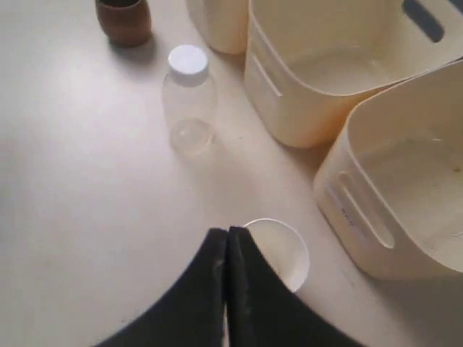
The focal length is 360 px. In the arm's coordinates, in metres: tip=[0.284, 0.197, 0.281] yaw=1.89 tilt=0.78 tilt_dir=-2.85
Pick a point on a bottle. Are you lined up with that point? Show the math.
Bottle: pixel (189, 88)
Where the gripper would land if lowered straight down: (216, 299)
Error right in the image ≈ -0.034 m
Error up in the image ≈ 0.185 m
Image right, in the arm's axes = (cos(yaw), sin(yaw)) = (cos(1.89), sin(1.89)) = (-0.314, 0.949)
Image up, in the arm's axes = (-sin(yaw), cos(yaw)) = (-0.949, -0.314)
Move = error right · image right + error up · image up = -0.034 · (-0.314, 0.949) + 0.185 · (-0.949, -0.314) = (-0.165, -0.090) m
Goal = tip + move = (0.284, 0.197) + (-0.165, -0.090) = (0.119, 0.107) m
Length of the move = √((-0.165)² + (-0.090)²) = 0.188 m
Lined up (within 0.02 m)? 0.188 ≥ 0.02, so no
